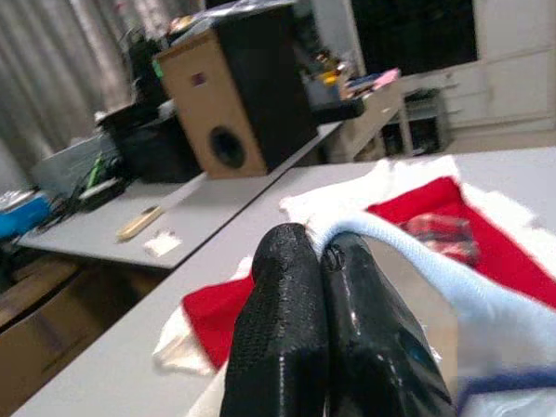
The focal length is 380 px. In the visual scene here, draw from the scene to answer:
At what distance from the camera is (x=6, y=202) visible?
1.168 m

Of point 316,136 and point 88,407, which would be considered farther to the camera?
point 316,136

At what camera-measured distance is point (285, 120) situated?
3.122ft

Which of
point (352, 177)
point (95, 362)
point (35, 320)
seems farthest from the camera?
point (35, 320)

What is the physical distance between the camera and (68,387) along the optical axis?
18.66 inches

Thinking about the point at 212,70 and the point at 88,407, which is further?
the point at 212,70

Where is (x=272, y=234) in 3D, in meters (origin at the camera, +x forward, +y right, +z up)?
(0.084, -0.001, -0.006)

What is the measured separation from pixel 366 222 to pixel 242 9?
2.877ft

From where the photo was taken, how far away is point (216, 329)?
16.78 inches

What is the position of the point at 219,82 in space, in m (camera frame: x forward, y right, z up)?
(0.845, -0.133, 0.285)

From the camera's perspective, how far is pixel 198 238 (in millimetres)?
735

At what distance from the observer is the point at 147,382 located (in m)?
0.436

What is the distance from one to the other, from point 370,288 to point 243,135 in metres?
0.850

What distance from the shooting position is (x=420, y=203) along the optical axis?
436 millimetres

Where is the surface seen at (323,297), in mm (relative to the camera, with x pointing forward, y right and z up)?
(68, 8, -16)

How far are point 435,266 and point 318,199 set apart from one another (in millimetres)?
600

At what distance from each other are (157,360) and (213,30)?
65.3 cm

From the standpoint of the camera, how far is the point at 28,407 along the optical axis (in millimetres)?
469

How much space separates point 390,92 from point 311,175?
2.365ft

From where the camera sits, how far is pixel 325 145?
1154 millimetres

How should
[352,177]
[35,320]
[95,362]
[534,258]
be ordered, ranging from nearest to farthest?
[534,258] < [95,362] < [352,177] < [35,320]

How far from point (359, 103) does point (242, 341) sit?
3.589 ft

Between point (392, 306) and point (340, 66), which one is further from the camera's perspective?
point (340, 66)
